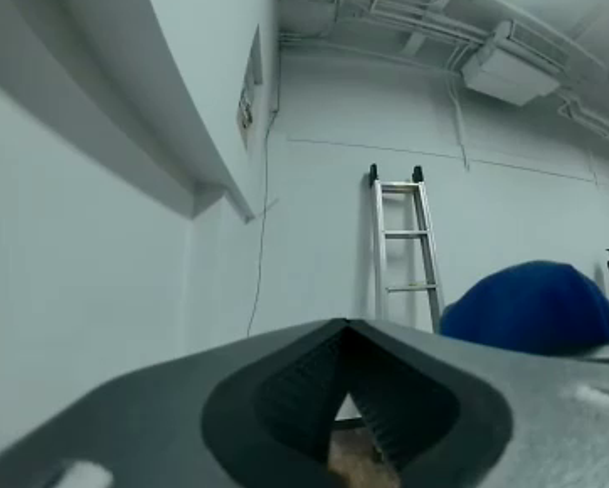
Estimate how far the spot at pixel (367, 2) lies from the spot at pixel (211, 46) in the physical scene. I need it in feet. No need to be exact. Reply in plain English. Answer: Straight-line distance, the spot at pixel (211, 46) to the spot at pixel (367, 2): 5 ft.
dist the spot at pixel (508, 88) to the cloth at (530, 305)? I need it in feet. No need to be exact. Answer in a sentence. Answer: Between the spot at pixel (508, 88) and the cloth at (530, 305), the distance is 9 ft.
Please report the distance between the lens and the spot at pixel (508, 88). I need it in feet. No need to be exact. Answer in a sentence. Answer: By my estimate, the spot at pixel (508, 88) is 5 ft from the camera.
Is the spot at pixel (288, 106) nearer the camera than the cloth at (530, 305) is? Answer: Nope
